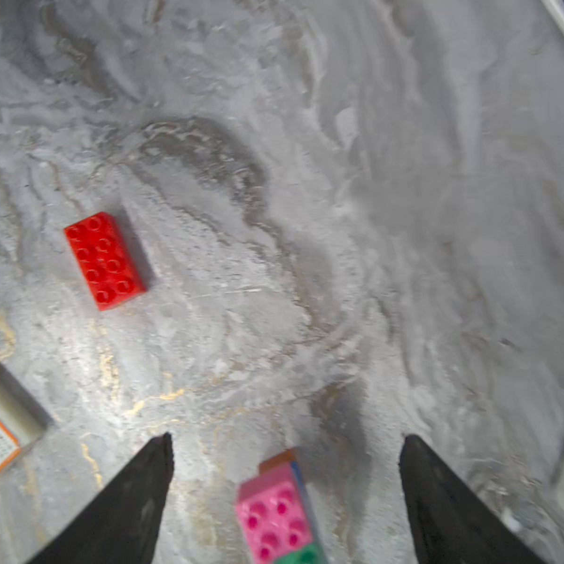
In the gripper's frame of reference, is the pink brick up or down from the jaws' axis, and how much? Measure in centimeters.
9.4 centimeters down
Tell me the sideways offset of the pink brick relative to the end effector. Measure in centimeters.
0.8 centimeters to the left
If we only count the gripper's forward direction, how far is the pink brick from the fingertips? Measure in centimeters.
about 3.1 centimeters
